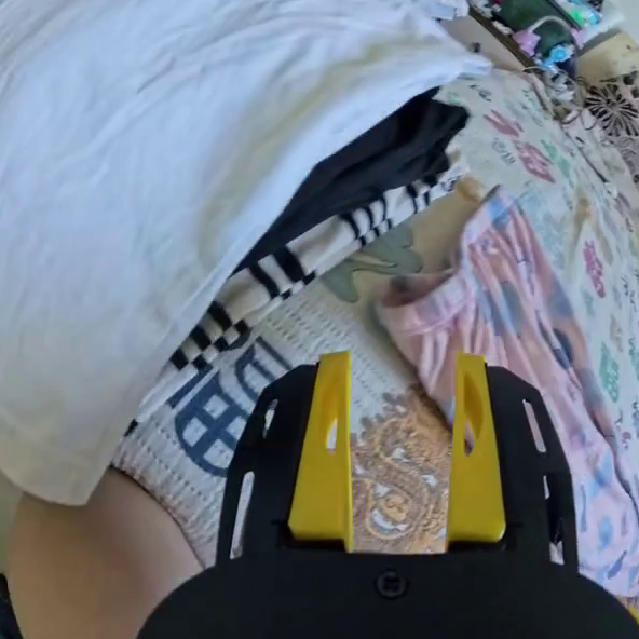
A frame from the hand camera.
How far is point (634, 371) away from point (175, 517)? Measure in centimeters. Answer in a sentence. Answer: The Euclidean distance from point (634, 371) to point (175, 517) measures 90.9cm.
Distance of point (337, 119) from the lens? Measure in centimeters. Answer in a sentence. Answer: The camera's distance to point (337, 119) comes out to 10.9cm.
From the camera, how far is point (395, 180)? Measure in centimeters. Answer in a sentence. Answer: Relative to the camera, point (395, 180) sits at a depth of 22.7cm.
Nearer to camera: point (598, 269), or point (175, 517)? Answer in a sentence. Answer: Weighing point (598, 269) against point (175, 517) for camera distance, the nearer is point (175, 517).
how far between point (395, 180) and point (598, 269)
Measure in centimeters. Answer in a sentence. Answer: The segment joining point (395, 180) and point (598, 269) has a length of 67.2cm.
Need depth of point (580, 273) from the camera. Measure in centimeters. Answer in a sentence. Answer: From the look of it, point (580, 273) is 45.9cm from the camera.
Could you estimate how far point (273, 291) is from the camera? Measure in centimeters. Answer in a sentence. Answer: The camera sees point (273, 291) at a depth of 21.7cm.
